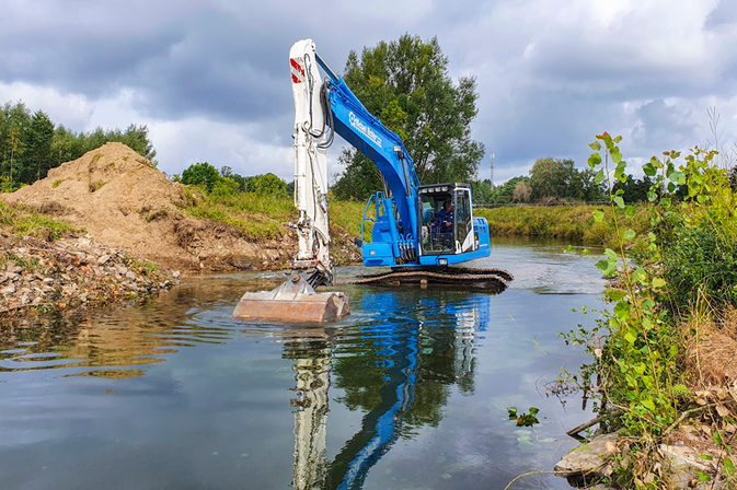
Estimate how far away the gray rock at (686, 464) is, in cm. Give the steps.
Edges: (663, 466), (712, 466)
True span ≈ 29.5 cm
Span in the image = 712 - 663 = 49 px
Focal length ≈ 530 px
Distance from the camera = focal length × true span / span in the image = 530 × 29.5 / 49 = 319.1 cm
